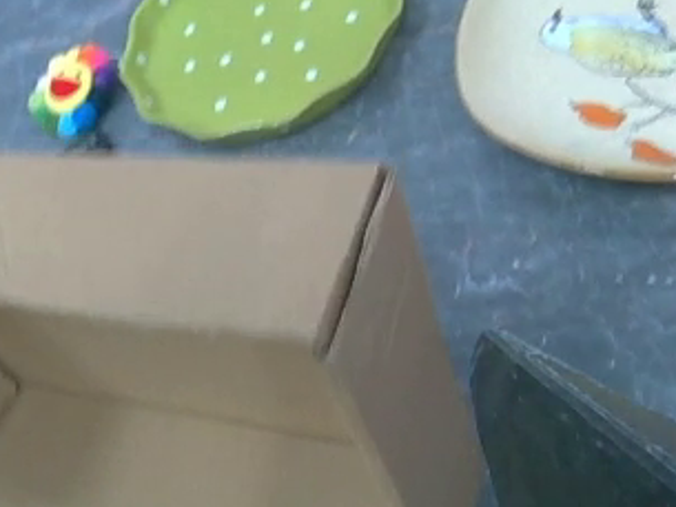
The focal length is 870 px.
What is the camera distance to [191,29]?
0.579m

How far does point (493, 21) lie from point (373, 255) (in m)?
0.304

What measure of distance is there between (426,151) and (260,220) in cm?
26.7

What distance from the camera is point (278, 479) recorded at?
0.388 metres

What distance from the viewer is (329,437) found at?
1.257ft

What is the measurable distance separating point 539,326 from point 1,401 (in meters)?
0.272

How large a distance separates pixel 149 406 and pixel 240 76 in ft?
0.752

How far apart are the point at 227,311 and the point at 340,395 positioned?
3.6 cm

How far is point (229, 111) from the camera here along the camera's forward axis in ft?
1.742

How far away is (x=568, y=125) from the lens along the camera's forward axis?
448mm

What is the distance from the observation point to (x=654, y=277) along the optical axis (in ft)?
1.342

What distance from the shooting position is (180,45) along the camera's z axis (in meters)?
0.576

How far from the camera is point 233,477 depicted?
0.394 m

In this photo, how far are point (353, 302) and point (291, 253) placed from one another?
0.020 metres

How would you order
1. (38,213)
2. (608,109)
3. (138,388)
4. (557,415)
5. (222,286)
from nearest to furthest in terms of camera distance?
(557,415) → (222,286) → (38,213) → (138,388) → (608,109)

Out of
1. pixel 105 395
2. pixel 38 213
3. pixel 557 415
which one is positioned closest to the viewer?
pixel 557 415

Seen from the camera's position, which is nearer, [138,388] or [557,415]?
[557,415]

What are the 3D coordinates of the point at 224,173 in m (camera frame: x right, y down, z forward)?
(-0.032, -0.022, 0.240)

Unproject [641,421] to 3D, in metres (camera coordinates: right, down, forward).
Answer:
(0.035, 0.020, 0.106)

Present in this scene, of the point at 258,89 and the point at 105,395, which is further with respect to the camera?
the point at 258,89

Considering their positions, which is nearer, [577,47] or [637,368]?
[637,368]

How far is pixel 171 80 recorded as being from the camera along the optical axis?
0.562 metres

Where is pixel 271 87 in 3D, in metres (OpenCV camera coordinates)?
(-0.042, -0.102, 0.530)
